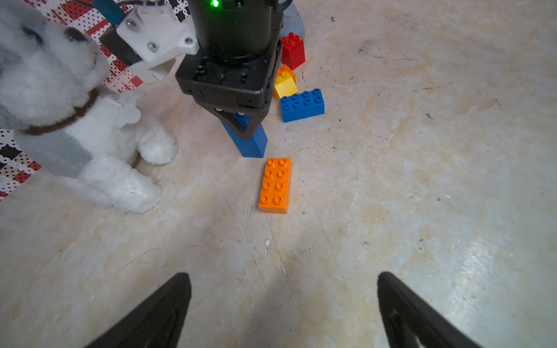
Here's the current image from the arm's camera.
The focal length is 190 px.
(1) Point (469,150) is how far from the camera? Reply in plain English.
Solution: Approximately 22.9 cm.
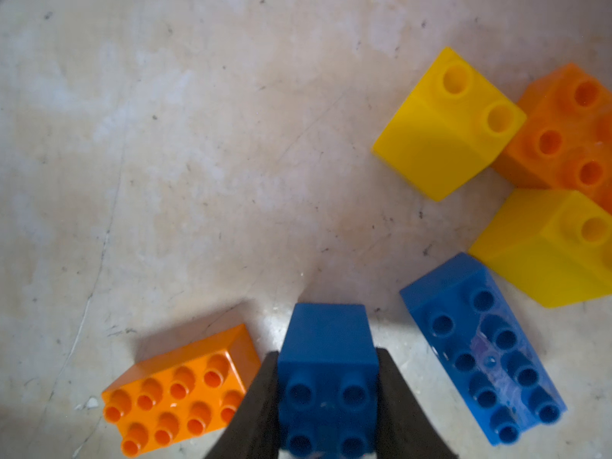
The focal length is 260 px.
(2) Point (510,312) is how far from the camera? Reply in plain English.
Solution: Approximately 9.2 cm.
